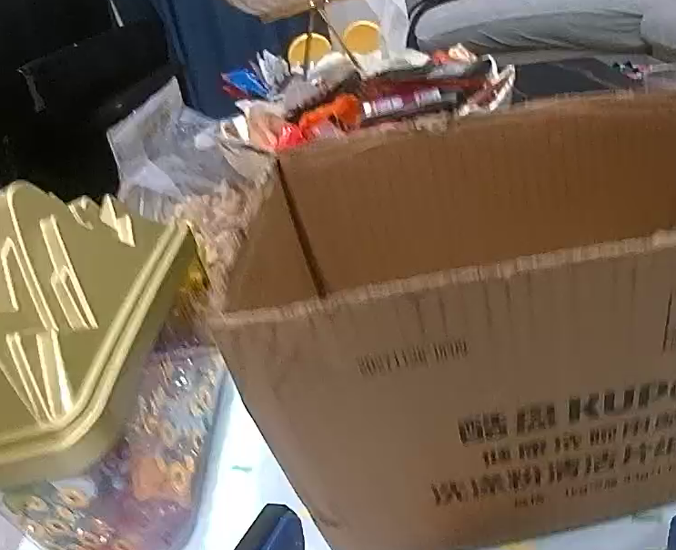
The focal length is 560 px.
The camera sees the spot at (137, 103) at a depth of 195 centimetres.
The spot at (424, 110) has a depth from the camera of 45 centimetres.
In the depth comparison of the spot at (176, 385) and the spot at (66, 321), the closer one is the spot at (66, 321).
